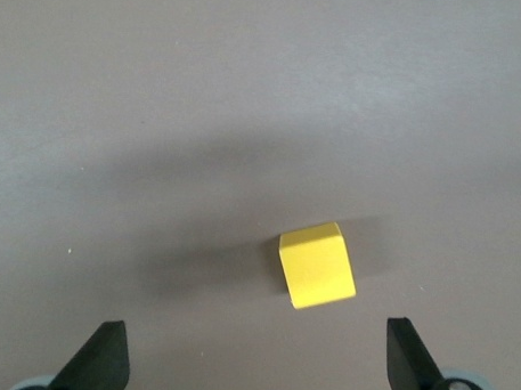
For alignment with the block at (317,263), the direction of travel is right.
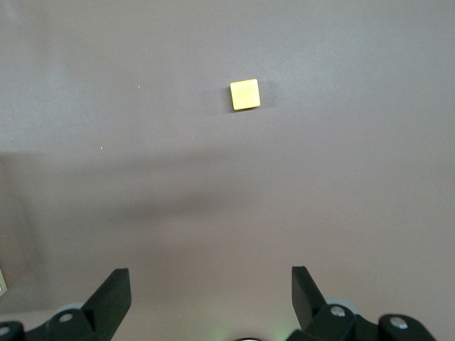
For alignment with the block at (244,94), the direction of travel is right.
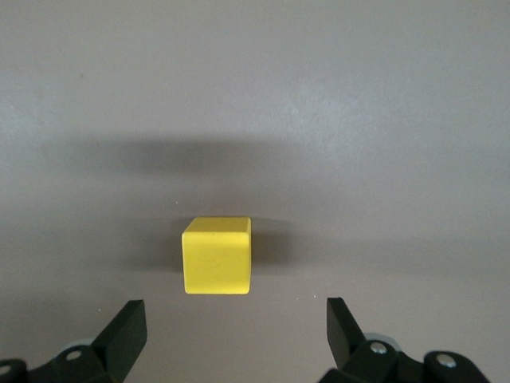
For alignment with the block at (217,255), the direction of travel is left.
